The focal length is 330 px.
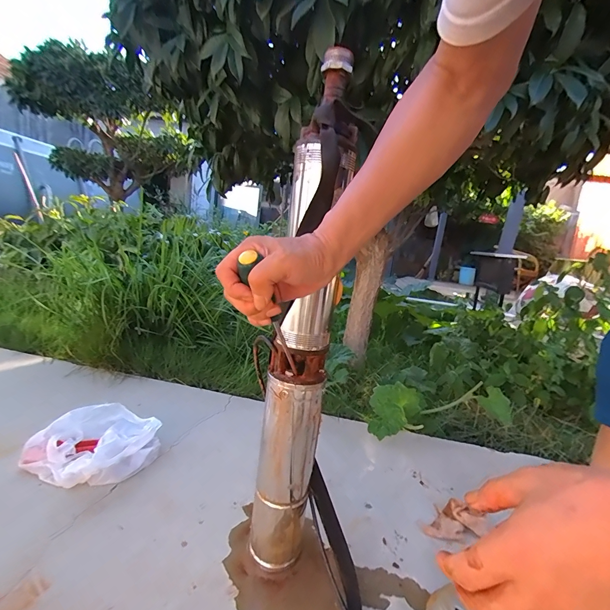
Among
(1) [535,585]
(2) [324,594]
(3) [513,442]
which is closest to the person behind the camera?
(1) [535,585]

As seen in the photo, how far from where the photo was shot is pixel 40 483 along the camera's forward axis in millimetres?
634

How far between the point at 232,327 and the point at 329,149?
1.045 meters

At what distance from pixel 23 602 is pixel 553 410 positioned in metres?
1.461

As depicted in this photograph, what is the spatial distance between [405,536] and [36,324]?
1.359 m

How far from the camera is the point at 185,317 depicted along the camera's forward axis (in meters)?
1.248

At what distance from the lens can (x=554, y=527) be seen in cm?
19.6

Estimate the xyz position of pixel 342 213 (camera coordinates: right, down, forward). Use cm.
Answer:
(3.7, -9.2, 32.9)

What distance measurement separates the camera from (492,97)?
321 millimetres

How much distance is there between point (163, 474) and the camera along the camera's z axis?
2.285 feet

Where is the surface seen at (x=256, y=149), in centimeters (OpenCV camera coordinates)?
(-17.8, -56.8, 119.7)

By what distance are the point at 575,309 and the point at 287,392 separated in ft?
3.861

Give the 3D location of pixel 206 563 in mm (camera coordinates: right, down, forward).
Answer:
(-161, 422, 537)

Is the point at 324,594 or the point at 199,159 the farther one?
the point at 199,159

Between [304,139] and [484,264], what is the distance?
194.4cm

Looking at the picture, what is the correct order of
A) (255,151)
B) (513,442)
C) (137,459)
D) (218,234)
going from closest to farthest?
(137,459)
(513,442)
(255,151)
(218,234)

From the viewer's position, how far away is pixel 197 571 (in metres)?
0.521

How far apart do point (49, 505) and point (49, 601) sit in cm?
18.3

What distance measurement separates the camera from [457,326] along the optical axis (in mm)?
1780

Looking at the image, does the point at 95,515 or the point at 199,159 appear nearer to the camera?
the point at 95,515

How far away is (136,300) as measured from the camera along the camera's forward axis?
3.711 feet

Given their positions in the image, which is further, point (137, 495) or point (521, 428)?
point (521, 428)

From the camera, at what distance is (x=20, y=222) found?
1412 mm
